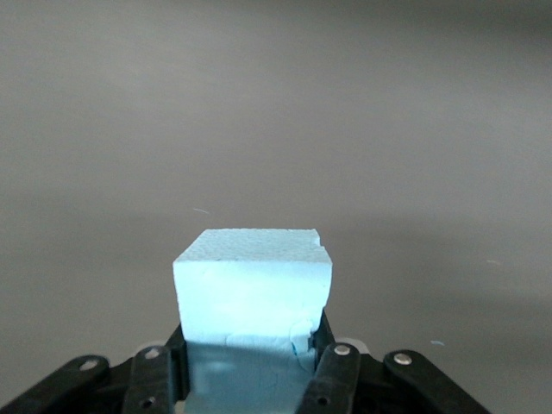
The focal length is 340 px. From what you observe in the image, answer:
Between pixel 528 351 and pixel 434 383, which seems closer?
pixel 434 383

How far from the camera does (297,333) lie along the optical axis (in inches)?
4.82

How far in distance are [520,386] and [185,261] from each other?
63.7cm

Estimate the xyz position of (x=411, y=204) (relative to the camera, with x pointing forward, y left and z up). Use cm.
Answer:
(46.7, -18.7, 0.8)

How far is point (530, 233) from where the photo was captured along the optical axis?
46.9 centimetres

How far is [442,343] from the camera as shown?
0.514 metres

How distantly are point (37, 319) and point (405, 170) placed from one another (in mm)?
614

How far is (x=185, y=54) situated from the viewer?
434 mm

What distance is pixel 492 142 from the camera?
44.3cm

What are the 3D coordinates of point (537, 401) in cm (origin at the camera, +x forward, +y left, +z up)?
(53.0, -41.2, -30.4)

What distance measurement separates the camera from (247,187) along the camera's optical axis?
47.1cm

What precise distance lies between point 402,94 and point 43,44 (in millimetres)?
477

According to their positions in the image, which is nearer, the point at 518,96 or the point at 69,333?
the point at 518,96

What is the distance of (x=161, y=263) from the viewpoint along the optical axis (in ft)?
1.650

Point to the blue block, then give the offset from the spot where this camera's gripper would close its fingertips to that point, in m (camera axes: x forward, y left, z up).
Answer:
(254, 289), offset (-0.044, -0.001, 0.034)

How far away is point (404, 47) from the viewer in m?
0.421

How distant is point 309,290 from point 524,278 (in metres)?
0.509

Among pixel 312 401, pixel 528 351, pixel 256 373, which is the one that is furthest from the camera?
pixel 528 351
